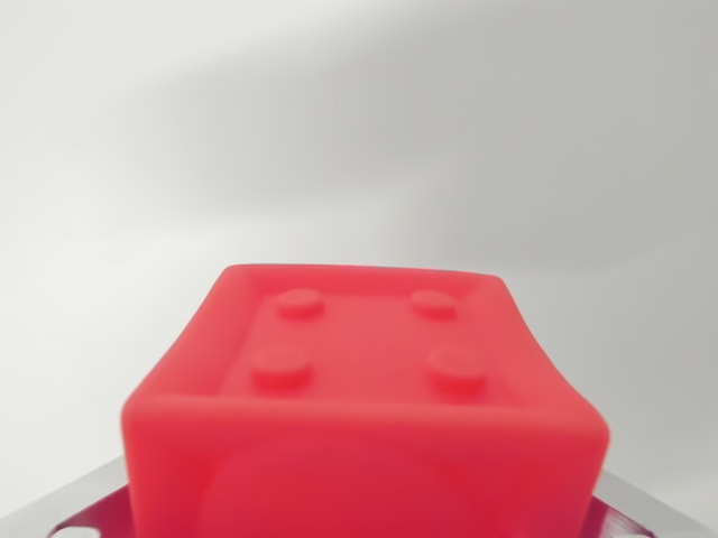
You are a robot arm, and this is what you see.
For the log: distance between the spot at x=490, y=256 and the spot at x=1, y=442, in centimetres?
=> Roughly 19.6 cm.
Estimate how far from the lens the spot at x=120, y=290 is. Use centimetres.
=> Roughly 20.0 cm.
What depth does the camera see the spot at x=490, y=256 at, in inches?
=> Roughly 7.7 in.
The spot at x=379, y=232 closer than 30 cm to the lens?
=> Yes.
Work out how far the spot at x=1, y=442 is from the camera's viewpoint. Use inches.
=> Roughly 8.5 in.
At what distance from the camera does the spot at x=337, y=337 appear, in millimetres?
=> Roughly 82 mm.
